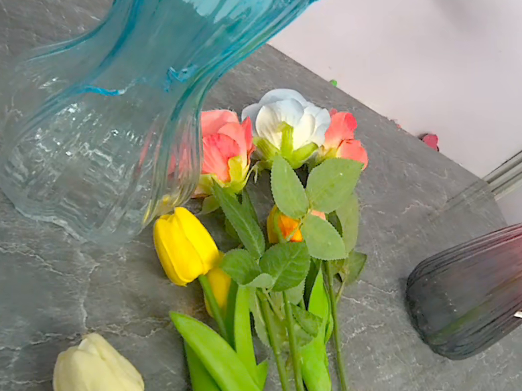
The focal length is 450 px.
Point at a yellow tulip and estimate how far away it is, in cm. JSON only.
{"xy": [188, 251], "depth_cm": 27.6}
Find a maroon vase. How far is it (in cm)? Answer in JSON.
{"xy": [505, 274], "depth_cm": 42.7}
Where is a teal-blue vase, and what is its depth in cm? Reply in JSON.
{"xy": [98, 100], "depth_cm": 21.5}
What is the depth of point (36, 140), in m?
0.21
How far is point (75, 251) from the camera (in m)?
0.27
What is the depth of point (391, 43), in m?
0.66
